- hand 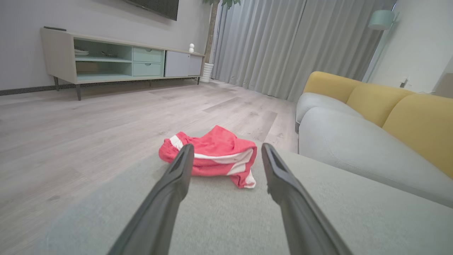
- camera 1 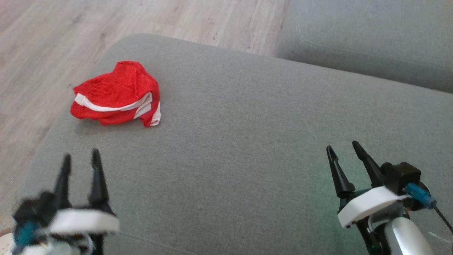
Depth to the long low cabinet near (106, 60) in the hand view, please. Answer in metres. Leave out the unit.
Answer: 1.46
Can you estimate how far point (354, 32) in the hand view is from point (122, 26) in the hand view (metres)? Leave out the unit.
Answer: 3.50
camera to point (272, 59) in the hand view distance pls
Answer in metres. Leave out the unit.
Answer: 3.39
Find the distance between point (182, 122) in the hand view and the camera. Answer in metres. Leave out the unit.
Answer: 1.42
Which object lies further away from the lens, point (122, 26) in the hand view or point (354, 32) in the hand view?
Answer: point (354, 32) in the hand view
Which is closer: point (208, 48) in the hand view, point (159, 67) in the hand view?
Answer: point (159, 67) in the hand view
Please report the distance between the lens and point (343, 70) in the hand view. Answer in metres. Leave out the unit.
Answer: 3.07
